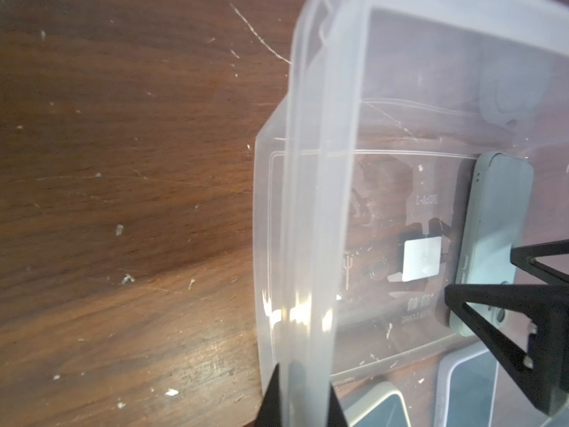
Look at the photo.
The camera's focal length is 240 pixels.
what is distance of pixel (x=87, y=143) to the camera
Roughly 0.116 m
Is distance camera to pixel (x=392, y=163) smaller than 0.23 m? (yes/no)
Yes
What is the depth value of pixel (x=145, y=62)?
Roughly 0.121 m
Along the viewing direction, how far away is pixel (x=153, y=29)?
Roughly 0.122 m
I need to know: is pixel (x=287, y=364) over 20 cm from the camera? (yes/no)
No
